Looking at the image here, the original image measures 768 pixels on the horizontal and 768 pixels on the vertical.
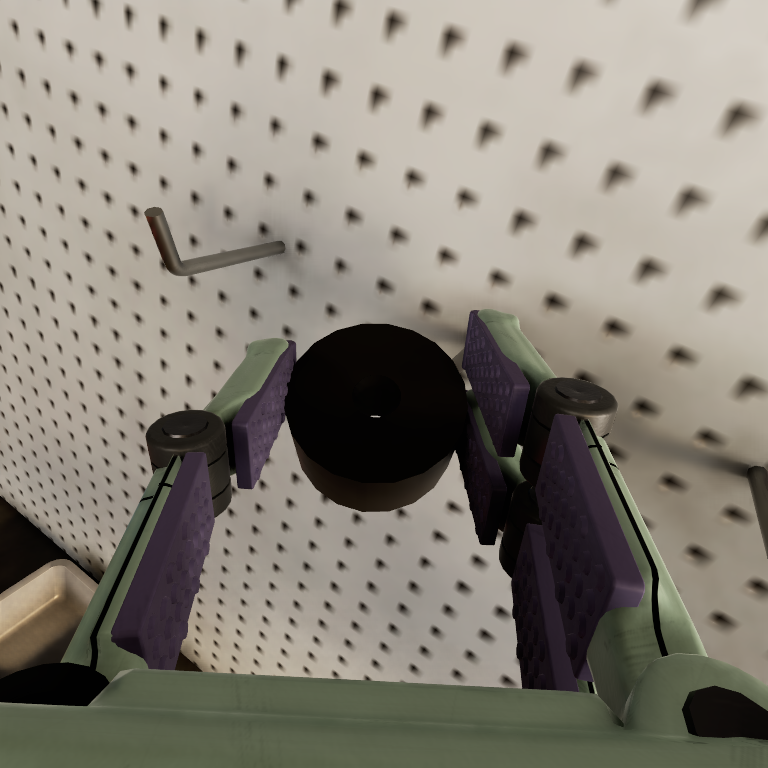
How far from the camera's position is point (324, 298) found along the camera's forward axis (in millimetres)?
296

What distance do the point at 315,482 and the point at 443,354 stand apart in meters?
0.054

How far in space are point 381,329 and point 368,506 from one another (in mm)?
53

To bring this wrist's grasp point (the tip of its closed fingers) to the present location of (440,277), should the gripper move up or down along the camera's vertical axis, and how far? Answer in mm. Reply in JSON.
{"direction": "up", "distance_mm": 62}

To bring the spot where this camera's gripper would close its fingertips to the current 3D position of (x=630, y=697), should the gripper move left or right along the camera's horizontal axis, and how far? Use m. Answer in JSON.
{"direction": "right", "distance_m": 0.024}

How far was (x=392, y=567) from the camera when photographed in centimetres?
36.2

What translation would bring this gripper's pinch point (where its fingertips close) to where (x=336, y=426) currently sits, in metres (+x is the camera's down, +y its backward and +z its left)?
(0.007, 0.002, 0.011)

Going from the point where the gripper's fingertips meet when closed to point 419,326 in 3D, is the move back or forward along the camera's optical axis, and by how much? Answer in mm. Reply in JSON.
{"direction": "forward", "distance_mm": 141}

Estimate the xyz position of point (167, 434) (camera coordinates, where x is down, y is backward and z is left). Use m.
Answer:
(0.010, -0.092, 0.042)

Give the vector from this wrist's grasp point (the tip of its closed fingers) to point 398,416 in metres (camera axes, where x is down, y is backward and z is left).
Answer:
(0.005, 0.000, -0.006)

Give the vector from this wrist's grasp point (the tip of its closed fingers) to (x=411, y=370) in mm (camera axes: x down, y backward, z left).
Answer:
(-8, -8, -10)

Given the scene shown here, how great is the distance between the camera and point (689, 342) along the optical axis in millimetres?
209

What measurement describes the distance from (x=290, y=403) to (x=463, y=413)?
4.8 centimetres

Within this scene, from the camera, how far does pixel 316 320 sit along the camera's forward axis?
30.6 centimetres

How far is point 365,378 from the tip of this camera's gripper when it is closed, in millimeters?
10

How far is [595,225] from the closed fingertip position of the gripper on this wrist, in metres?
0.145

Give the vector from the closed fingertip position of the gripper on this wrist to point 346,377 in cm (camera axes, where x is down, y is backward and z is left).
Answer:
(-0.6, -0.6, 0.9)

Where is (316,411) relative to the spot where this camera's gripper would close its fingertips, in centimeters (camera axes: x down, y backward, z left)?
(0.3, 0.0, 1.7)

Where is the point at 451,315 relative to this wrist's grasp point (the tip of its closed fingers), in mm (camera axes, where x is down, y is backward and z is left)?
(-42, -128, -39)

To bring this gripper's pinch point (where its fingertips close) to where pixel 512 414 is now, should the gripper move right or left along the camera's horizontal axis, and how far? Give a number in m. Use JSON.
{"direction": "right", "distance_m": 0.028}
